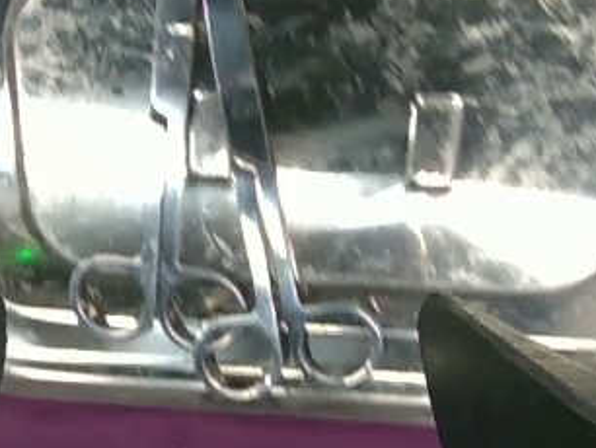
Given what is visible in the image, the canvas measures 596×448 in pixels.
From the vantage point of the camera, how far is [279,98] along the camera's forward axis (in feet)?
0.666

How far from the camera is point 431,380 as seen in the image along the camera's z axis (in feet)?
0.471

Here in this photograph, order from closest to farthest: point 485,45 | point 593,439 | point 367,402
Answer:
point 593,439 < point 485,45 < point 367,402

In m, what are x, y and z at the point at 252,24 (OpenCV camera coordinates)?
(-0.012, -0.051, 0.196)

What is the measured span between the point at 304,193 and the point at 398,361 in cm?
6.0

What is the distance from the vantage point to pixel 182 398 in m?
0.242

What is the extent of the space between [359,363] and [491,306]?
0.138 ft

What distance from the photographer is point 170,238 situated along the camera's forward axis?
22.0 cm

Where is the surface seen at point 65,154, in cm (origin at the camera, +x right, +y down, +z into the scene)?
(-6.6, -1.9, 21.1)

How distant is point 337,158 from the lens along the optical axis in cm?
20.9

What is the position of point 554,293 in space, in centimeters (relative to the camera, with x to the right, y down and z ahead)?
(7.1, 1.9, 22.2)

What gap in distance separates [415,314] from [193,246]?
0.221ft

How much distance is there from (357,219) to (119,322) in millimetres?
79

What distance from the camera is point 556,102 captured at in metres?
0.203

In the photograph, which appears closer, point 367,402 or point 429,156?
point 429,156

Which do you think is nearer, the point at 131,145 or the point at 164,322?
the point at 131,145

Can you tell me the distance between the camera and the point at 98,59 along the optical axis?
0.655 feet

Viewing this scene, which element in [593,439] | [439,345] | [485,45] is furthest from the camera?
[485,45]

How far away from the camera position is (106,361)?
0.776 feet

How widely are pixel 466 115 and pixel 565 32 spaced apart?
0.031m

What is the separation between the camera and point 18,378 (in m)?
0.239

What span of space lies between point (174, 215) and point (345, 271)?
5.1 centimetres

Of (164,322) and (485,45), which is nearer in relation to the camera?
(485,45)
